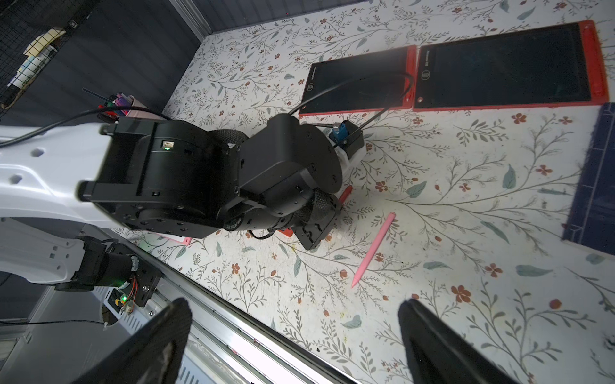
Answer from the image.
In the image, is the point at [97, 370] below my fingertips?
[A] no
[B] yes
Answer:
[B]
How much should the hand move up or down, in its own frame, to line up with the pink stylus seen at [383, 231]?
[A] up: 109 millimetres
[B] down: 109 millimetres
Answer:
[B]
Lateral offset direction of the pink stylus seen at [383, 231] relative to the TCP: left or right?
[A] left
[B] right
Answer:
[B]
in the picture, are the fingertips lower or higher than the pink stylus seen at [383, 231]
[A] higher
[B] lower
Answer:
[B]
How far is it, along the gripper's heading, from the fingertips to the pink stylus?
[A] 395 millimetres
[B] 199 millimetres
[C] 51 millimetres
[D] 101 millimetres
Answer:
[B]
